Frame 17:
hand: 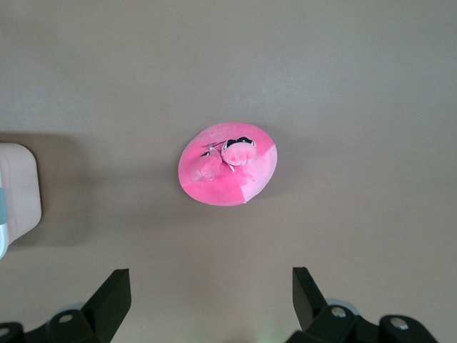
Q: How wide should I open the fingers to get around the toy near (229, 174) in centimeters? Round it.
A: I'd put it at 18 centimetres.
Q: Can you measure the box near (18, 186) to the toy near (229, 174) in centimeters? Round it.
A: About 41 centimetres apart.
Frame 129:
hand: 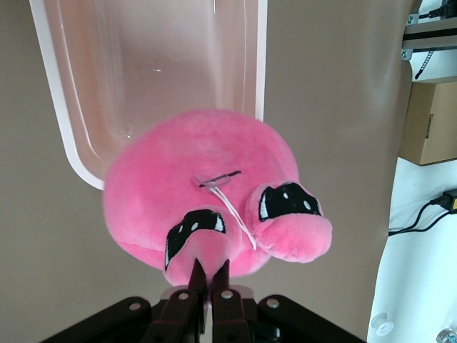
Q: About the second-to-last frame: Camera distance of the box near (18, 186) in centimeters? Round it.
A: Depth: 52 centimetres.
